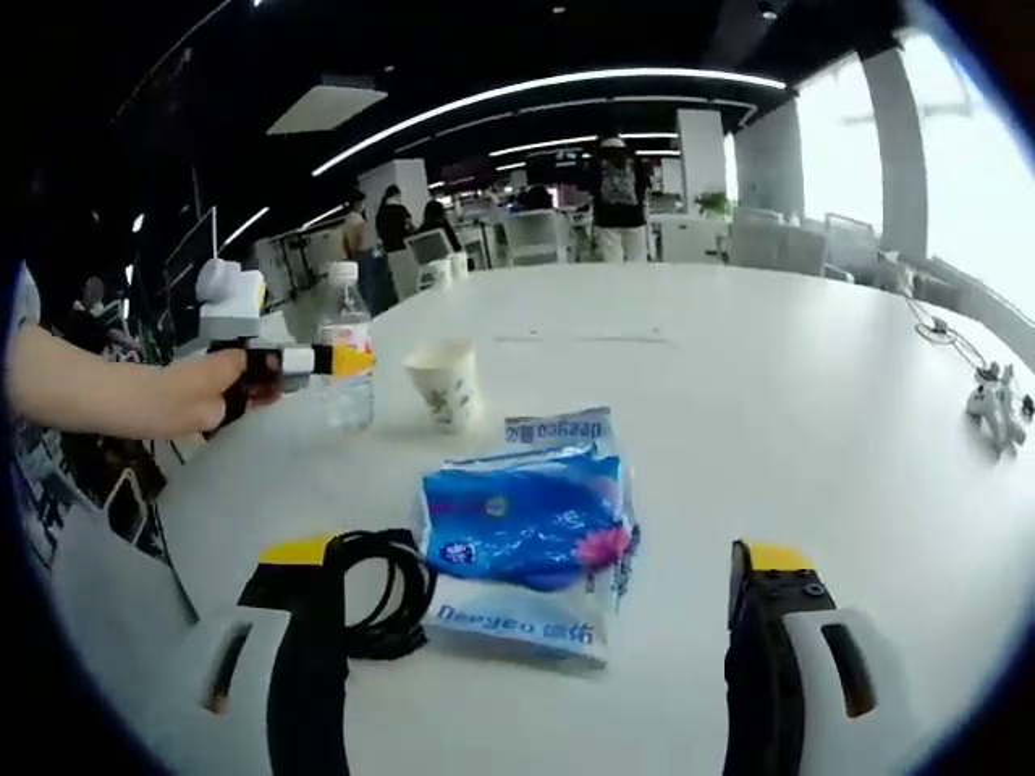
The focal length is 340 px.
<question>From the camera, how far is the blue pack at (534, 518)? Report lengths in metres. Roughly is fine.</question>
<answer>0.21 metres</answer>
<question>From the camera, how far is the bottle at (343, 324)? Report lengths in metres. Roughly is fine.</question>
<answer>0.29 metres</answer>
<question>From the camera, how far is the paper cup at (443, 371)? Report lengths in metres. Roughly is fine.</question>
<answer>0.31 metres</answer>
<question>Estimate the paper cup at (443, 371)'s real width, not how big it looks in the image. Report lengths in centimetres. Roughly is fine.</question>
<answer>6 centimetres</answer>
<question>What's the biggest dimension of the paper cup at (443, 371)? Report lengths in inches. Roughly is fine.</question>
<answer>4 inches</answer>
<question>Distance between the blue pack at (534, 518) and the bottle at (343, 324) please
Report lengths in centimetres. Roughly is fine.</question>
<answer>25 centimetres</answer>
